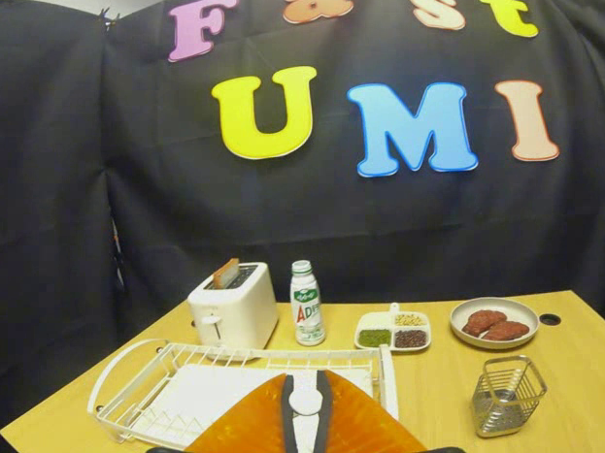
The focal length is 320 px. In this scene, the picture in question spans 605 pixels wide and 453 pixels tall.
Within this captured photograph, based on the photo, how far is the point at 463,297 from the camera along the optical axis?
2.803 ft

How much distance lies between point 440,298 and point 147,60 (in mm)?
1335

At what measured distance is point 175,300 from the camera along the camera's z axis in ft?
3.180

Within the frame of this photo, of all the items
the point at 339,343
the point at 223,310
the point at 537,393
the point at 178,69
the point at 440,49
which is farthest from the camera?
the point at 178,69

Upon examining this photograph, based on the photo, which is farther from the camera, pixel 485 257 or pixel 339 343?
pixel 485 257

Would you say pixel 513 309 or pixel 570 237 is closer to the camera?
pixel 513 309

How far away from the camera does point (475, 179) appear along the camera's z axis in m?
0.825

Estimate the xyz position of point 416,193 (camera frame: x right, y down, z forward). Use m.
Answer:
(0.320, -0.111, 0.859)

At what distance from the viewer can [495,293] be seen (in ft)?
2.726

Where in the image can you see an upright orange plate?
[254,427]

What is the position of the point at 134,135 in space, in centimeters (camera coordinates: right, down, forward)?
(-54.9, -35.3, 90.5)

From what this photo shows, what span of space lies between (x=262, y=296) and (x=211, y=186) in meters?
0.450

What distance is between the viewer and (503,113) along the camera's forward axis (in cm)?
78.5

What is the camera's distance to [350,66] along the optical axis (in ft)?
2.766

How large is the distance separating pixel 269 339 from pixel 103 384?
14.75 inches

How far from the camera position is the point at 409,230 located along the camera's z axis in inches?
34.31

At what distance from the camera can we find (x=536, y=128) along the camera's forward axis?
764 millimetres

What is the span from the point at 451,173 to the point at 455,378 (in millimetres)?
649
